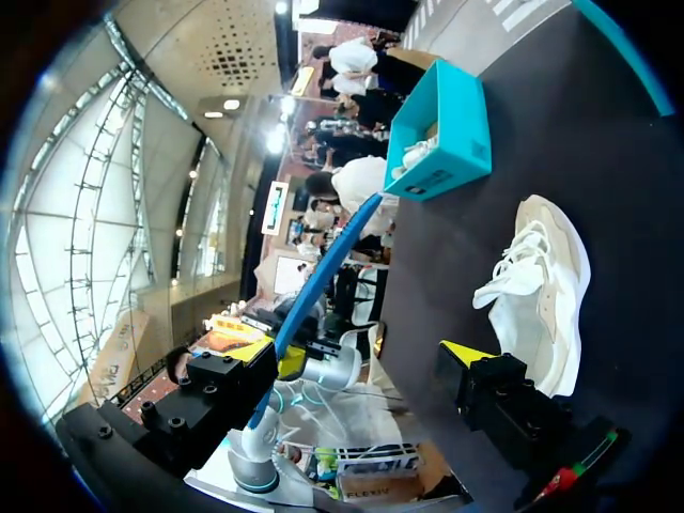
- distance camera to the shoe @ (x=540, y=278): 0.17 m.
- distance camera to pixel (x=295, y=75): 4.05 m.
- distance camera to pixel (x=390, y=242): 2.60 m.
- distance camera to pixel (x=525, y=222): 0.24 m.
